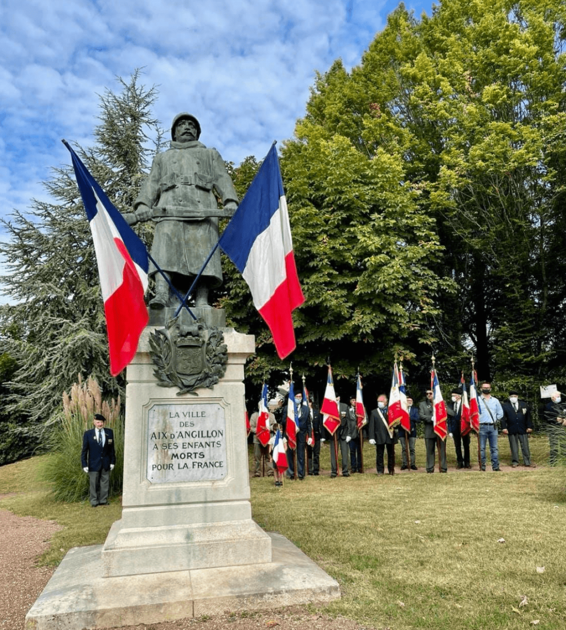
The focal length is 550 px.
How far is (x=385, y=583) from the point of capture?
4953mm

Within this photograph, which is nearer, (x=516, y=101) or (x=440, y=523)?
(x=440, y=523)

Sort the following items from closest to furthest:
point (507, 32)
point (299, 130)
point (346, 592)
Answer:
point (346, 592) → point (507, 32) → point (299, 130)

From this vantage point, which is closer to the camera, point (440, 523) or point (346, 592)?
point (346, 592)

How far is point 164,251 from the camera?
19.5 feet

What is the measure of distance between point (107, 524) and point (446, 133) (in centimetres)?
1875

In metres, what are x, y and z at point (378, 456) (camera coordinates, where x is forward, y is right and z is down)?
(13.60, 2.34, 3.48)

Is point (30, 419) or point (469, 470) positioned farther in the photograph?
point (30, 419)

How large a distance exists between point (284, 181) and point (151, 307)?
16.0 metres

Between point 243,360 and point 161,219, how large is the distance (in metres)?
1.80

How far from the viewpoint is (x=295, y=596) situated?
179 inches

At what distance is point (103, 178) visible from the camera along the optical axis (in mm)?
23250

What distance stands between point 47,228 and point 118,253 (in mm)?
20000

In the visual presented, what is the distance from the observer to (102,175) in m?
23.3

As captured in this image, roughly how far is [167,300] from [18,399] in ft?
60.5

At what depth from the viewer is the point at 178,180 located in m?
6.14

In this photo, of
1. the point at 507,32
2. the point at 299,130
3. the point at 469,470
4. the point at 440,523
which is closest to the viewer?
the point at 440,523

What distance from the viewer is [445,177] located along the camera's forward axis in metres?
20.6

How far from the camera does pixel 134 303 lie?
523 centimetres

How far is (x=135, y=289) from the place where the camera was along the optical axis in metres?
5.31

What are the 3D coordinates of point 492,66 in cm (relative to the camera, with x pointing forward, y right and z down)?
(2125, 804, -953)

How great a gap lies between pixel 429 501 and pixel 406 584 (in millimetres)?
4583

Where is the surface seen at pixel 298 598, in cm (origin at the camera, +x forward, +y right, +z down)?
(455, 13, 233)
